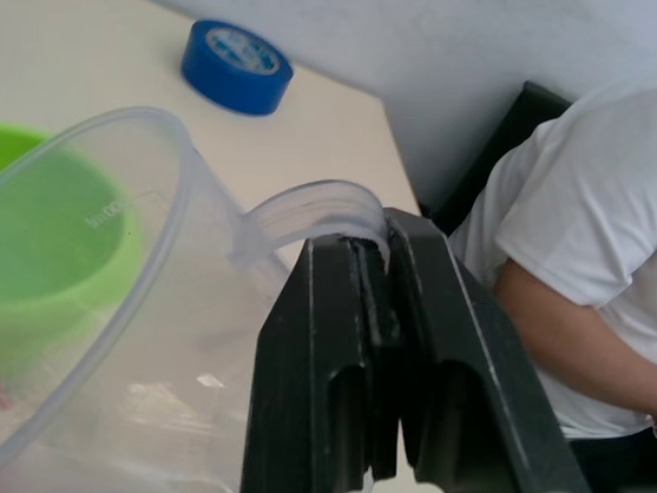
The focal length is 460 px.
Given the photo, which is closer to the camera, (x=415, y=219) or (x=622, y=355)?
(x=415, y=219)

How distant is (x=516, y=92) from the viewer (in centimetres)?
75.7

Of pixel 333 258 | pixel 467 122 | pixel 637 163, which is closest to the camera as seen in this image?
pixel 333 258

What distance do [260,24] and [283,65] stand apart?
113 mm

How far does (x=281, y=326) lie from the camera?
66mm

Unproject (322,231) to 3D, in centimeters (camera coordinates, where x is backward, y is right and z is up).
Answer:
(-8.1, -0.1, 0.3)

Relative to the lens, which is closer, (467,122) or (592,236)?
(592,236)

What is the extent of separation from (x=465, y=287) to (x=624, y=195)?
1.794 ft

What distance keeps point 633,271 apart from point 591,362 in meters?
0.12

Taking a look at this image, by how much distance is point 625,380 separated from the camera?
1.805ft

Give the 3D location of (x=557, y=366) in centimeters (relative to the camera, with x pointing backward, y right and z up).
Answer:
(-56.2, 28.0, -14.6)

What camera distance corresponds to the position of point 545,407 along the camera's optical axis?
6.6cm

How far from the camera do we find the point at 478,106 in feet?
2.52

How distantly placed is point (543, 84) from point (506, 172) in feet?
0.63

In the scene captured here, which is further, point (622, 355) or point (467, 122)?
point (467, 122)

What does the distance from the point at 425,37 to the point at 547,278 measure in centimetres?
38.8

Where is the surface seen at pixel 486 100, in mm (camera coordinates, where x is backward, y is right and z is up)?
(-761, 262, 241)

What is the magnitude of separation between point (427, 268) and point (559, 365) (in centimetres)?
57.7

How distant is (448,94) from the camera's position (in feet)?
2.45

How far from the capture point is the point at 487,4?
657mm

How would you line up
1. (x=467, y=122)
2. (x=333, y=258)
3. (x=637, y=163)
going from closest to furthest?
(x=333, y=258)
(x=637, y=163)
(x=467, y=122)

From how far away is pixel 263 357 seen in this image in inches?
2.57

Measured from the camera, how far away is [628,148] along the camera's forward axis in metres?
0.51
